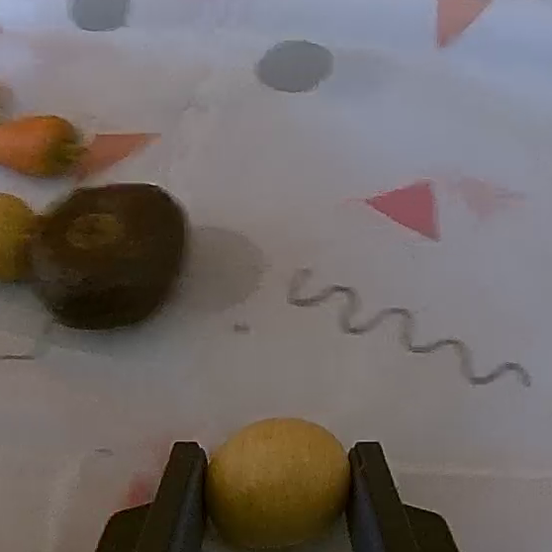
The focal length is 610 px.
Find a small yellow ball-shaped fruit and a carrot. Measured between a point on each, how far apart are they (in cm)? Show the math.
Small yellow ball-shaped fruit: pixel (279, 479), depth ≈ 10.7 cm
Carrot: pixel (32, 143), depth ≈ 18.0 cm
Offset across the image ≈ 11.3 cm
Depth offset = 18.0 - 10.7 = 7.3 cm
Distance = sqrt(offset across the image^2 + depth offset^2) = sqrt(11.3^2 + 7.3^2) = 13.5 cm
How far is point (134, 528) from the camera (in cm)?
9.2
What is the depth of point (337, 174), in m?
0.196
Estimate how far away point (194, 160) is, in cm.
20.0
